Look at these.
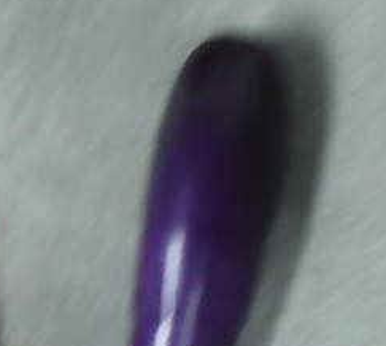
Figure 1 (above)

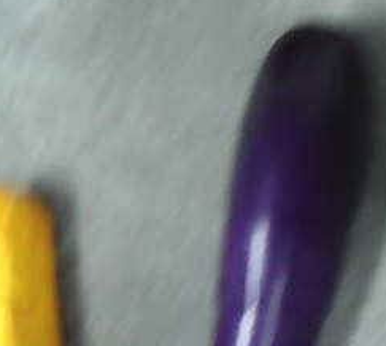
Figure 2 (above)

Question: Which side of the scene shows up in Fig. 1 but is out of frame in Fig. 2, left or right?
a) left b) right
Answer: b

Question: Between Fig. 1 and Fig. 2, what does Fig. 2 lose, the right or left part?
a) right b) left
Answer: a

